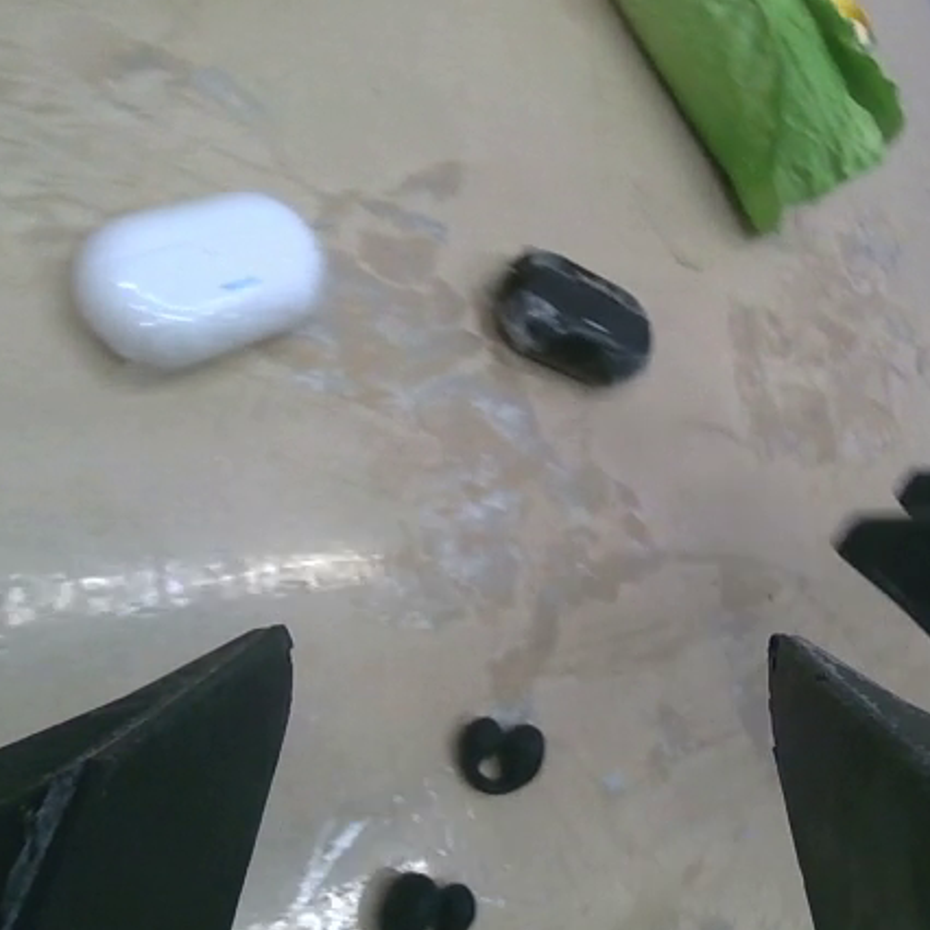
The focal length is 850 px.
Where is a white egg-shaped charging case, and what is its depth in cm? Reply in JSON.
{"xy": [188, 282], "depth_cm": 21.2}
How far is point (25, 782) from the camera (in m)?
0.080
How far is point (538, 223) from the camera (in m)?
0.333
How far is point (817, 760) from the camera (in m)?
0.117
